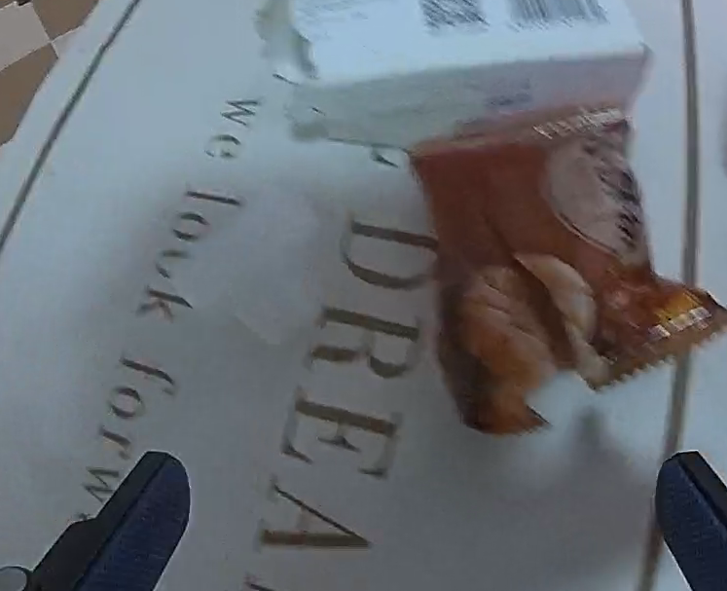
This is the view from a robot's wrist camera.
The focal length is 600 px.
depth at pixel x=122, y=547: 8.4 cm
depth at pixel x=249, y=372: 16.7 cm
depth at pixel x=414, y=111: 18.0 cm
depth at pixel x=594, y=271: 14.3 cm
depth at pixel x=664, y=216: 17.0 cm
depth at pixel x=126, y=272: 18.3 cm
